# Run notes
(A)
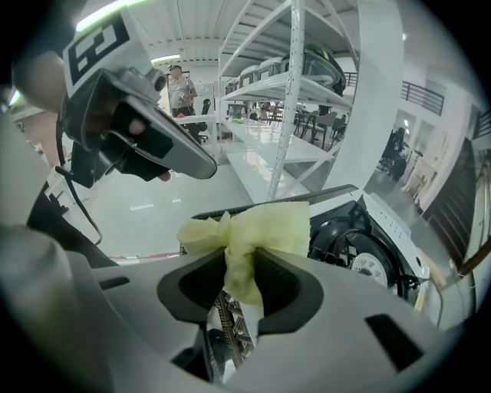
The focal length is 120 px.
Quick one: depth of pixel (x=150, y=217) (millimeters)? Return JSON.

{"estimate_mm": 1047}

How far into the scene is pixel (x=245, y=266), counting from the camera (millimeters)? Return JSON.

{"estimate_mm": 100}

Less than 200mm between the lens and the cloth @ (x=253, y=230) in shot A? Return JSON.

{"estimate": true}

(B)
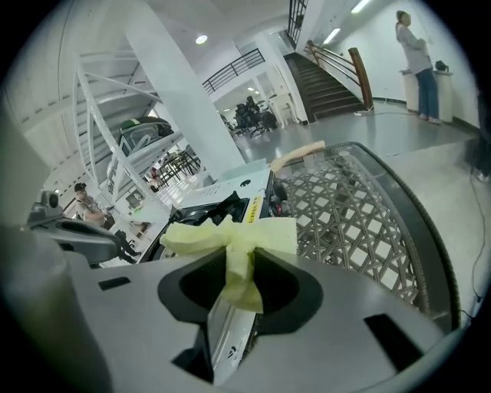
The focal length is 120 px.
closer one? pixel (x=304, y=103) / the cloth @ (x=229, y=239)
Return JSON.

{"estimate": "cloth @ (x=229, y=239)"}

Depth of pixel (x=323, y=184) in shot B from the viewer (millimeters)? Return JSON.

{"estimate_mm": 245}

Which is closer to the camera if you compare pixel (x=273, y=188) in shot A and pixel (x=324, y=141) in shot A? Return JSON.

{"estimate": "pixel (x=273, y=188) in shot A"}

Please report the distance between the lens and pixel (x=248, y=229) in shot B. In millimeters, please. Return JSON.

{"estimate_mm": 106}

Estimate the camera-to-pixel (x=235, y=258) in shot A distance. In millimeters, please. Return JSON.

{"estimate_mm": 99}

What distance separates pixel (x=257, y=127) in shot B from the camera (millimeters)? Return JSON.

{"estimate_mm": 3242}

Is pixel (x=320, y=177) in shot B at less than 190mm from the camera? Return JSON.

{"estimate": false}

